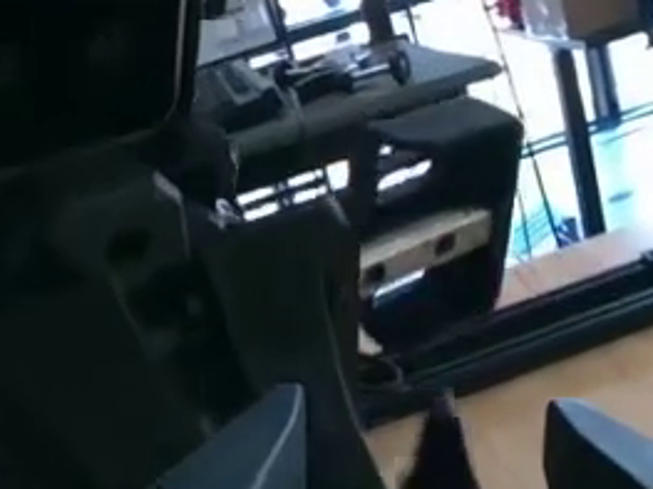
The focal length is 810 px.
Estimate how far from the lens the spot at pixel (160, 398) is.
Answer:
11.6 centimetres
Depth reading at the spot at pixel (162, 65)?
Answer:
14.1 centimetres
Using depth, how far is the spot at pixel (160, 398) from the spot at pixel (428, 254)?
Answer:
7.8 centimetres
What distance separates the spot at pixel (646, 251) from the spot at pixel (244, 487)?
Answer:
63.5 centimetres
From the camera's viewpoint, is the spot at pixel (428, 254) closer in than the spot at pixel (646, 251)?
Answer:
yes
Say the depth of the spot at pixel (244, 487).
Answer:
7.4 centimetres
